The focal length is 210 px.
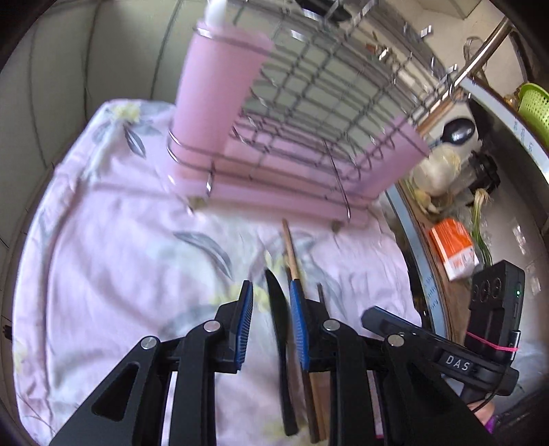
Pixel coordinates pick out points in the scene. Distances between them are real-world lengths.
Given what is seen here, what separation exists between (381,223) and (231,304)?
0.32 meters

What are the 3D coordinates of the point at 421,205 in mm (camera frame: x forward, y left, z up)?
(433, -372, 69)

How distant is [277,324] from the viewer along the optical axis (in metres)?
0.17

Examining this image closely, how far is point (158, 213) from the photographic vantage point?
179 millimetres

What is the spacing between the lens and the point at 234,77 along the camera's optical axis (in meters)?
0.11

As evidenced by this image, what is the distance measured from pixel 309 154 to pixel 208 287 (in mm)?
205

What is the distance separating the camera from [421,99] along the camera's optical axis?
2.340 ft

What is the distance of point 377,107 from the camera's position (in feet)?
2.56

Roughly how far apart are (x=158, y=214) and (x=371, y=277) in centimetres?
26.6

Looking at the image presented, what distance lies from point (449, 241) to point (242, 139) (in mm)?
456

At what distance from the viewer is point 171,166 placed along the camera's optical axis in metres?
0.17

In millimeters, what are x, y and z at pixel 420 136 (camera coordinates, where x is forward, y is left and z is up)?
(168, -157, 103)

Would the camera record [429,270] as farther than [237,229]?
Yes

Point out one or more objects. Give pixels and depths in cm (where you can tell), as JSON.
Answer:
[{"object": "black knife", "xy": [280, 326], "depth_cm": 17.5}, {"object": "cloth-covered worktop", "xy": [103, 240], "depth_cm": 13.8}, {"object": "pink rack", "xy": [275, 137]}]

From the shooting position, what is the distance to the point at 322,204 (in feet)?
0.78

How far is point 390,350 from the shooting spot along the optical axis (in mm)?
59

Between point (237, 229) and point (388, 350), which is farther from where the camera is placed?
point (237, 229)
